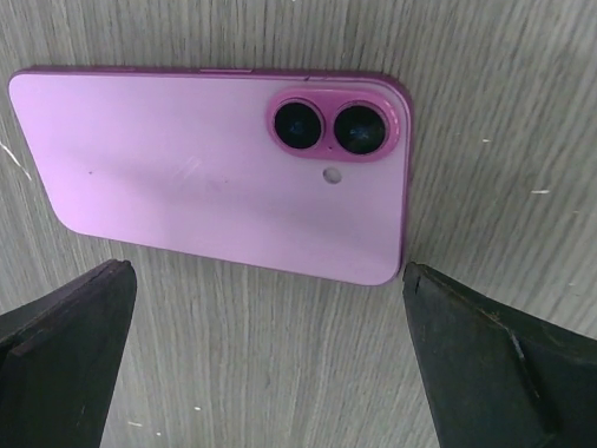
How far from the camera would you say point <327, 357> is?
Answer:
195 millimetres
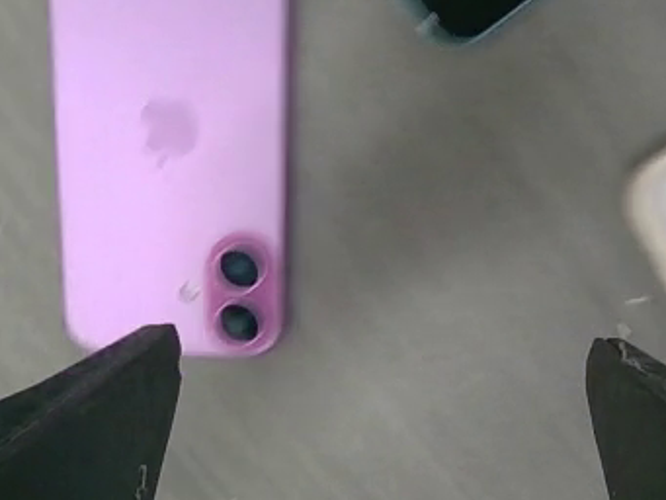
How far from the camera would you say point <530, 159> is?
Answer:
241 millimetres
